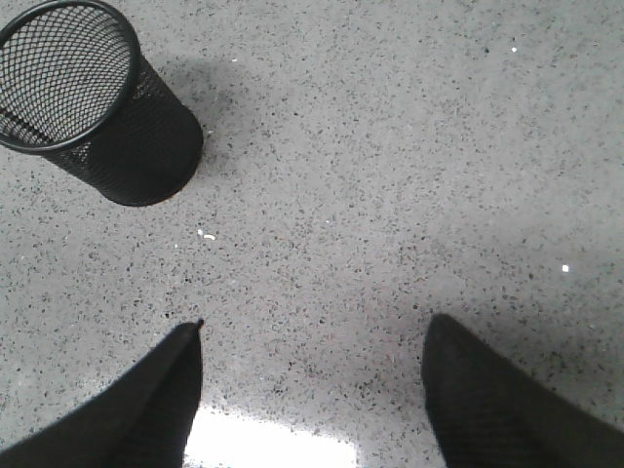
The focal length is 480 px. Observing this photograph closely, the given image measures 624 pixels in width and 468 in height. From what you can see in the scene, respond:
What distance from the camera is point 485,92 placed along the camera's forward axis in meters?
0.31

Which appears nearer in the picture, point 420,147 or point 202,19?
point 420,147

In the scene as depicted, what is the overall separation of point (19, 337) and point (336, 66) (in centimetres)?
27.2

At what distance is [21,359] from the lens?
0.984 feet

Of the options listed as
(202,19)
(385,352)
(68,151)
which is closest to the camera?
(68,151)

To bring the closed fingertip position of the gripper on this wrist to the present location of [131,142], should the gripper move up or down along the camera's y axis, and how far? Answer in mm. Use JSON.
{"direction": "up", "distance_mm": 75}

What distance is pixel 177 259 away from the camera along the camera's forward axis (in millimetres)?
306

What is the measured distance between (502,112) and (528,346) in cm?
14.4

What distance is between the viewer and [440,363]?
4.04 inches

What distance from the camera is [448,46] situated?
324 millimetres

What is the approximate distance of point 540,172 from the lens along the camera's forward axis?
0.29 meters

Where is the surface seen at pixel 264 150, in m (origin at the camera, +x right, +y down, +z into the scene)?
(-0.034, -0.049, 0.320)

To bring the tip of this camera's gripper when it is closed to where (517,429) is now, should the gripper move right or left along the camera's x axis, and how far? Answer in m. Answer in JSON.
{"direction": "right", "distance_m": 0.028}

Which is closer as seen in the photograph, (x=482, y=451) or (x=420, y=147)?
(x=482, y=451)

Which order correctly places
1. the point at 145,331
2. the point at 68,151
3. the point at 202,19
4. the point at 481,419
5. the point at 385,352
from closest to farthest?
the point at 481,419
the point at 68,151
the point at 385,352
the point at 145,331
the point at 202,19

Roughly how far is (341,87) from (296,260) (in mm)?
124

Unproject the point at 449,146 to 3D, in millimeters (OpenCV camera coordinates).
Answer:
(85, -49, 302)

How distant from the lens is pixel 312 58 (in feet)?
1.10

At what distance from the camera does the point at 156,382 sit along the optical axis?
0.277ft

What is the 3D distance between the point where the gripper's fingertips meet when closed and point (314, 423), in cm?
17.0

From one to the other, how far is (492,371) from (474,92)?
0.26m

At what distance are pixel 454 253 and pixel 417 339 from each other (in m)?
0.06

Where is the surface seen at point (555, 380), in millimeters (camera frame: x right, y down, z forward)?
(127, 83, 256)

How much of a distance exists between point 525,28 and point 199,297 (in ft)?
0.90

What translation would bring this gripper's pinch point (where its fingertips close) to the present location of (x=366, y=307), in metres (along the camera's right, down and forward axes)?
(0.029, 0.017, 0.164)

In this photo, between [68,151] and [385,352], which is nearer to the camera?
[68,151]

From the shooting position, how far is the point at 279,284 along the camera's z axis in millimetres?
292
